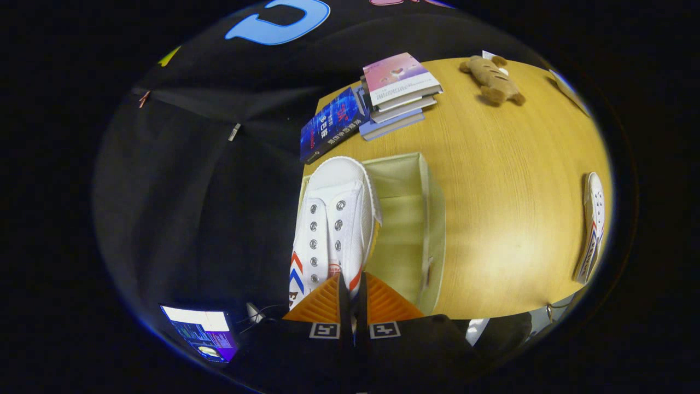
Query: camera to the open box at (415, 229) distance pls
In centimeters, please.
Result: 33.4 cm
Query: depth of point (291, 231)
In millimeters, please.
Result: 929 mm
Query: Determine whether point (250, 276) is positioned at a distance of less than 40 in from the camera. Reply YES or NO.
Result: YES
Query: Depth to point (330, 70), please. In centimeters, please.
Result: 53.7 cm
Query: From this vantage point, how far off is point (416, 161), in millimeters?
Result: 193 mm
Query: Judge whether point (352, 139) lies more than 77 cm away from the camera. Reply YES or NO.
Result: NO
